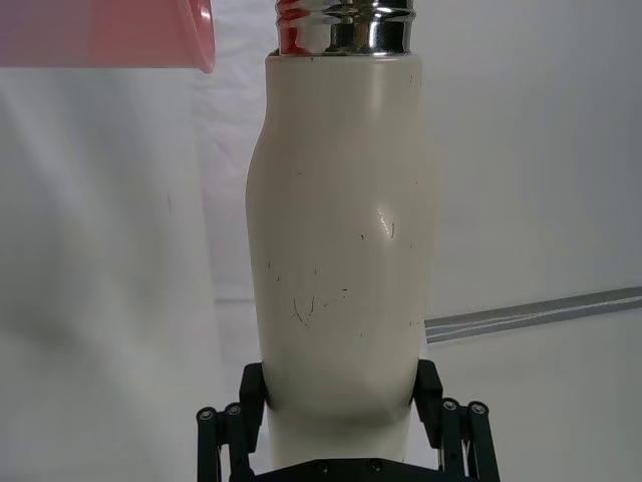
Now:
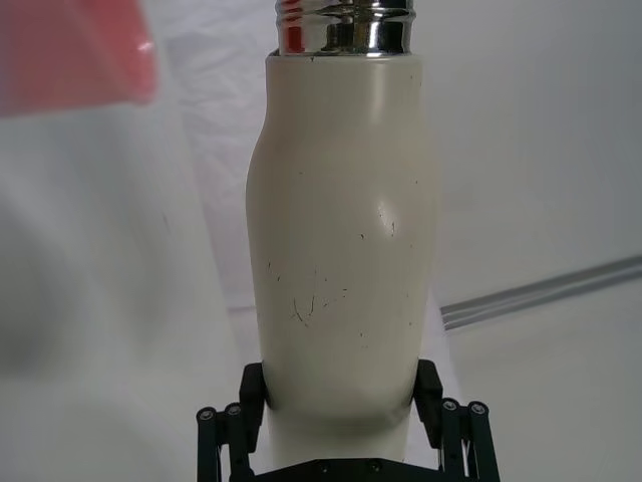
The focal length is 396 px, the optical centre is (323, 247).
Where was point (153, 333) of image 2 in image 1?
[152, 316]
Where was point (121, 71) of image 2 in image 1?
[202, 31]
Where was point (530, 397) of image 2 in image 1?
[502, 415]
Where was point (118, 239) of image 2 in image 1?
[127, 215]
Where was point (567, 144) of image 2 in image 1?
[561, 172]
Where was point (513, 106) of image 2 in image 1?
[514, 130]
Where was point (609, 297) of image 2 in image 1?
[586, 325]
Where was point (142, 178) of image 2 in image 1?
[152, 156]
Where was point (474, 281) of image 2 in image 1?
[460, 297]
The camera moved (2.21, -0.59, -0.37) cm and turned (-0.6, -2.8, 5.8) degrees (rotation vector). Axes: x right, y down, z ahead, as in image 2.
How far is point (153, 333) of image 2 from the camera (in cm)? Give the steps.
Same point in image 1: (152, 316)
Lens distortion: small
Corrected for the turn = (152, 316) rotated by (0.6, 2.8, -5.8) degrees = (182, 326)
Parallax in x = 182 - 153 = 29 px
Pixels from centre = 182 - 323 = -141 px
Depth = (focal length · move right - pixels from centre · move ahead) / parallax = (396 · 2.21 - (-141) · (-0.37)) / 29 = (875.16 - 52.17) / 29 = 822.99 / 29 = 28.4 cm
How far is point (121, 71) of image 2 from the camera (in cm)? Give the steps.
Same point in image 1: (202, 31)
Lens distortion: small
Corrected for the turn = (202, 31) rotated by (0.6, 2.8, -5.8) degrees = (201, 41)
Parallax in x = 201 - 121 = 80 px
Pixels from centre = 201 - 323 = -122 px
Depth = (focal length · move right - pixels from centre · move ahead) / parallax = (396 · 2.21 - (-122) · (-0.37)) / 80 = (875.16 - 45.14) / 80 = 830.02 / 80 = 10.4 cm
